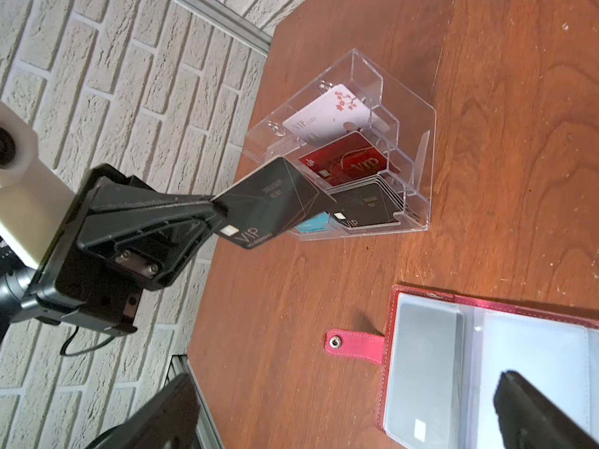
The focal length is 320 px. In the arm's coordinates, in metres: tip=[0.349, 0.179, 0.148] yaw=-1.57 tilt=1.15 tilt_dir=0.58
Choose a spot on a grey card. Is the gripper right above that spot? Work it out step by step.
Grey card: pixel (425, 373)
Where the gripper would land: (536, 372)
Gap right in the picture ~ -0.069 m
Gap up in the picture ~ -0.002 m
Picture right, in the arm's axes = (cos(yaw), sin(yaw)) = (cos(-1.57), sin(-1.57)) = (0.001, -1.000)
Picture up, in the arm's axes = (-sin(yaw), cos(yaw)) = (1.000, 0.001)
Move = gap right * picture right + gap up * picture up = -0.069 * (0.001, -1.000) + (-0.002) * (1.000, 0.001) = (-0.002, 0.069) m
Target = tip + move = (0.349, 0.179) + (-0.002, 0.069) = (0.347, 0.248) m
Length of the move = sqrt((-0.002)**2 + 0.069**2) = 0.069 m
Lined up (within 0.02 m)? 0.069 >= 0.02, so no
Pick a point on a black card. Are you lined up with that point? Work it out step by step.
Black card: pixel (273, 203)
Where the gripper would land: (536, 372)
Gap right in the picture ~ -0.083 m
Gap up in the picture ~ 0.090 m
Picture right, in the arm's axes = (cos(yaw), sin(yaw)) = (cos(-1.57), sin(-1.57)) = (0.001, -1.000)
Picture up, in the arm's axes = (-sin(yaw), cos(yaw)) = (1.000, 0.001)
Move = gap right * picture right + gap up * picture up = -0.083 * (0.001, -1.000) + 0.090 * (1.000, 0.001) = (0.090, 0.083) m
Target = tip + move = (0.349, 0.179) + (0.090, 0.083) = (0.439, 0.262) m
Length of the move = sqrt(0.090**2 + 0.083**2) = 0.122 m
Lined up (within 0.02 m)? 0.122 >= 0.02, so no
